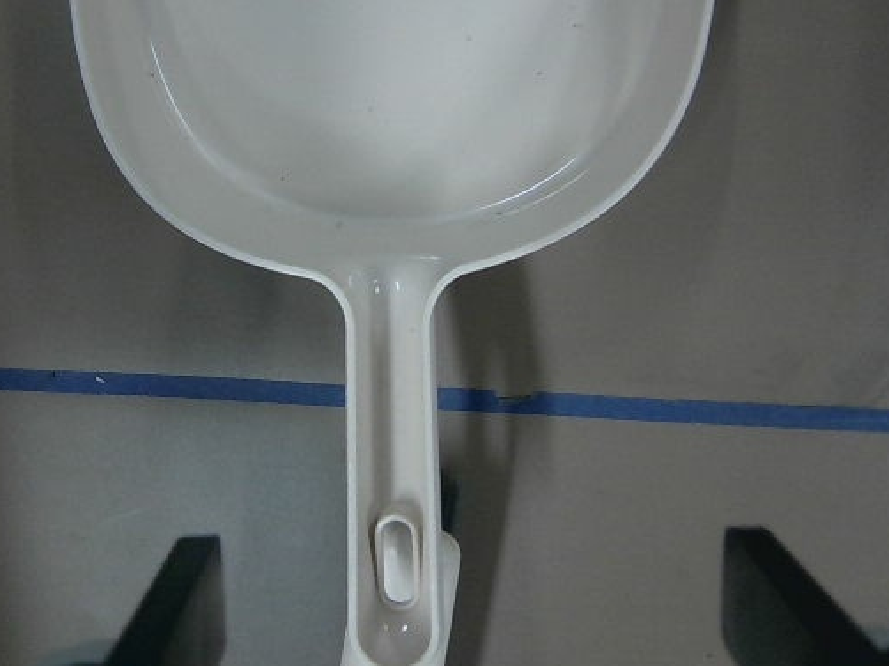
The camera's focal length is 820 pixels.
### I need the distance from the fingertips to the white dustpan near x=388, y=57. Report lengths in cm. Round it. Leave out the unit.
22

### Q: Based on the wrist camera image, which vertical direction must the end effector shift to point directly at the handle near x=402, y=564?
down

### Looking at the image, is the handle near x=402, y=564 situated on the gripper's left or right?
left

